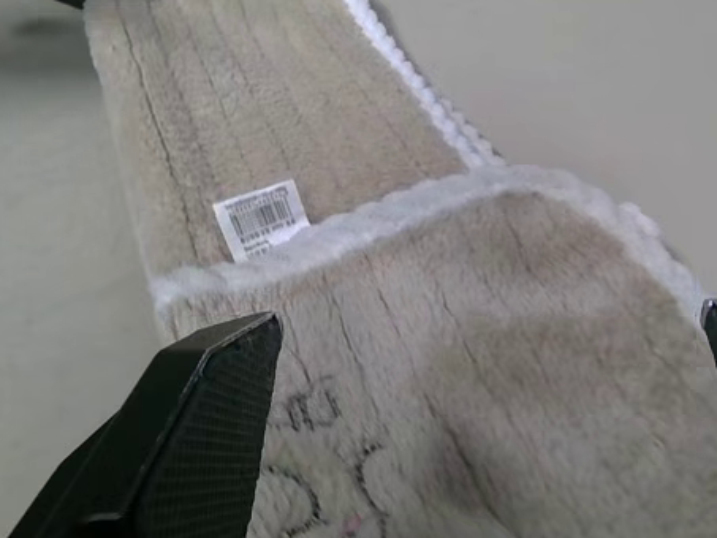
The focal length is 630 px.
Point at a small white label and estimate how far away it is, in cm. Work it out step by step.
Location: (258, 220)
Endpoints: (223, 234), (303, 208)
Apparent size = sqrt((303 - 223)^2 + (234 - 208)^2) = 84 px
Physical size ≈ 2.3 cm
Depth = focal length * physical size / apparent size = 630 * 2.3 / 84 = 17.2 cm
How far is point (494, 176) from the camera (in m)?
0.189
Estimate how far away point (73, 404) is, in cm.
15.2
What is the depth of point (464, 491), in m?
0.125
